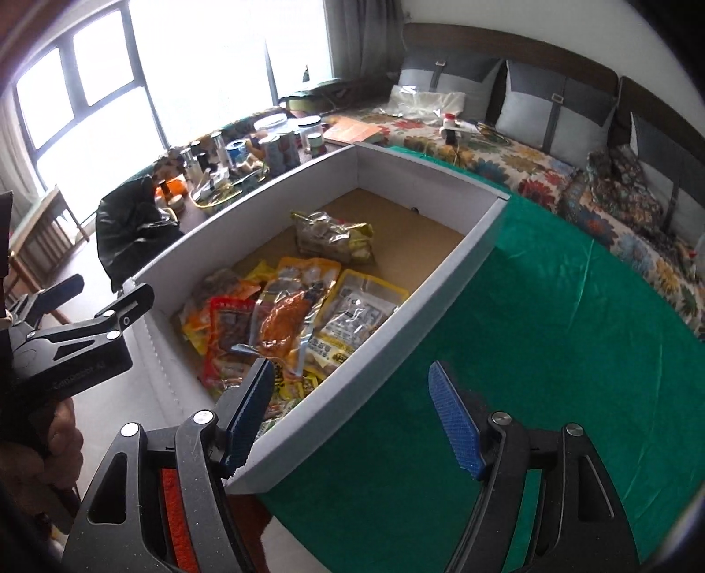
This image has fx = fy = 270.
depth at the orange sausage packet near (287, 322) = 30.7 cm
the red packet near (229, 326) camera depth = 31.0 cm
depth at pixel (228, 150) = 76.3 cm
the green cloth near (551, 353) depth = 26.7 cm
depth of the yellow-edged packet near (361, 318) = 31.1 cm
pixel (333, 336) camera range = 29.7 cm
